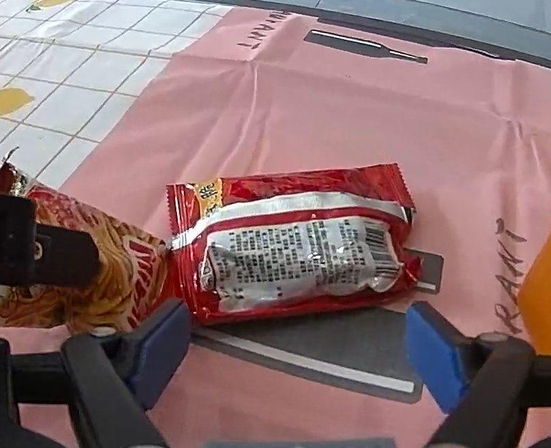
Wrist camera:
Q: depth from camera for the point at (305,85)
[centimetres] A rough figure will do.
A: about 35 centimetres
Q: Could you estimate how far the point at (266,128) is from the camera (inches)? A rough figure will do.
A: about 12 inches
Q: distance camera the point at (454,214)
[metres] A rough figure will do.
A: about 0.27 metres
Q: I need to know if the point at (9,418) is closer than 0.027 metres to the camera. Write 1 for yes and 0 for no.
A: 0
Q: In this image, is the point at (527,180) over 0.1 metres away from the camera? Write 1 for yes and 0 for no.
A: 1
